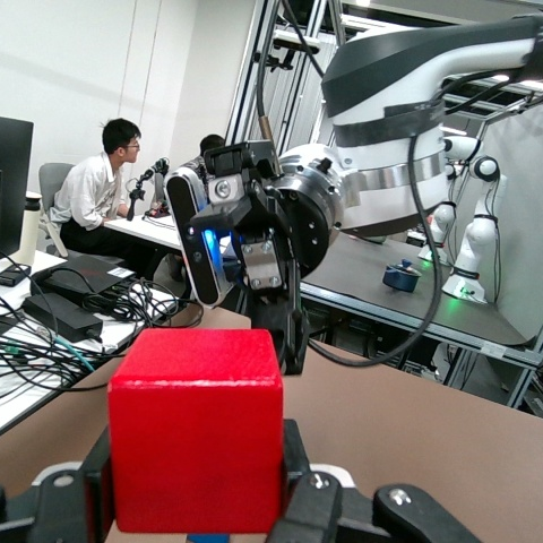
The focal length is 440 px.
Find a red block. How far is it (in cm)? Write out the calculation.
Location: (195, 395)
Edges: (110, 431), (282, 431)
Span in pixels = 282 − 110 = 172 px
Actual span ≈ 4.8 cm
Distance = focal length × actual span ÷ span in pixels = 440 × 4.8 ÷ 172 = 12.3 cm
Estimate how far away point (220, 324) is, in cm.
122.0
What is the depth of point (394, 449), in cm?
83.1
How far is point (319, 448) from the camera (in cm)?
77.9
